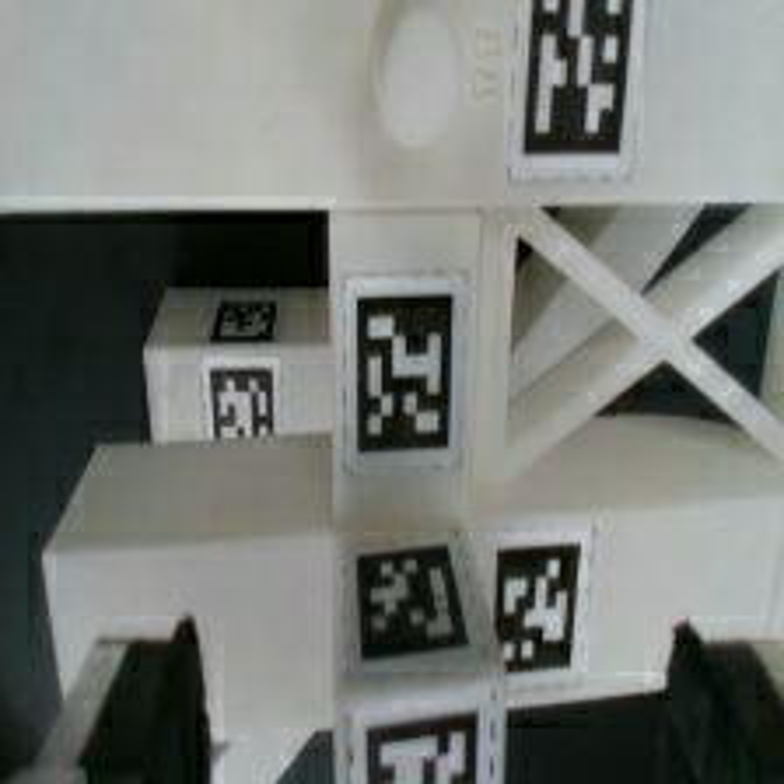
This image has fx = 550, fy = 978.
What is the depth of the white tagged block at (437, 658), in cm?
10.2
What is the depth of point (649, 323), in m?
0.131
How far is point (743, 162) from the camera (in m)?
0.118
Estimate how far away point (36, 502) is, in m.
0.219
